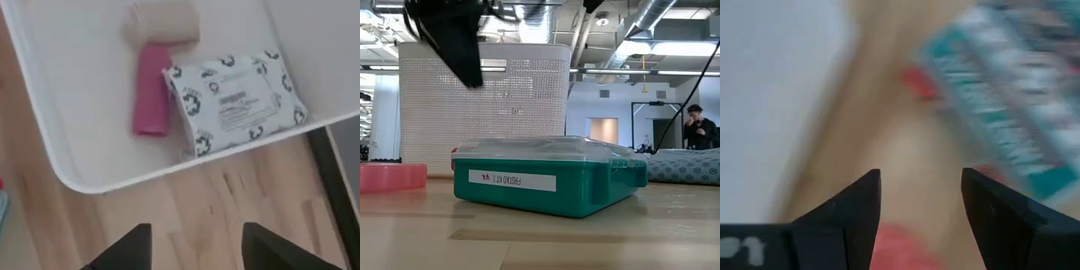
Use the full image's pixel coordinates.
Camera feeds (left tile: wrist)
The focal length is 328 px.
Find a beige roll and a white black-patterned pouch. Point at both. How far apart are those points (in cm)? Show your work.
Beige roll: pixel (162, 20), depth ≈ 41.6 cm
White black-patterned pouch: pixel (236, 96), depth ≈ 39.4 cm
Offset across the image ≈ 13.6 cm
Depth offset = 41.6 − 39.4 = 2.2 cm
Straight-line distance = √(offset across the image² + depth offset²) = √(13.6² + 2.2²) = 13.8 cm
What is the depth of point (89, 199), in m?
0.398
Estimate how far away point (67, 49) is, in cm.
41.3
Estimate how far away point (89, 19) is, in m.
0.425
